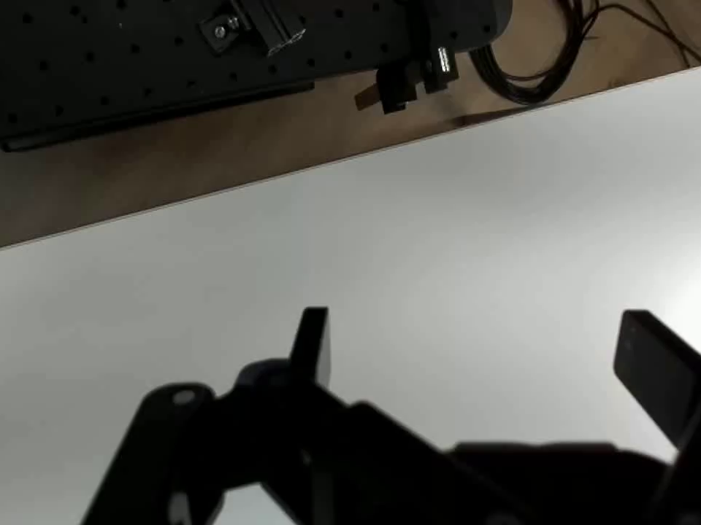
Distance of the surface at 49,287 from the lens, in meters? 0.425 m
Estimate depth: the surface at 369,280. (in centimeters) 48.5 cm
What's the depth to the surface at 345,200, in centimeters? 46.5 cm
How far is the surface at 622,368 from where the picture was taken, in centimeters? 15.4 cm
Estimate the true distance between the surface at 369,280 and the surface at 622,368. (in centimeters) 33.7 cm
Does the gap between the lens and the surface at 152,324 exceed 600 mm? Nope
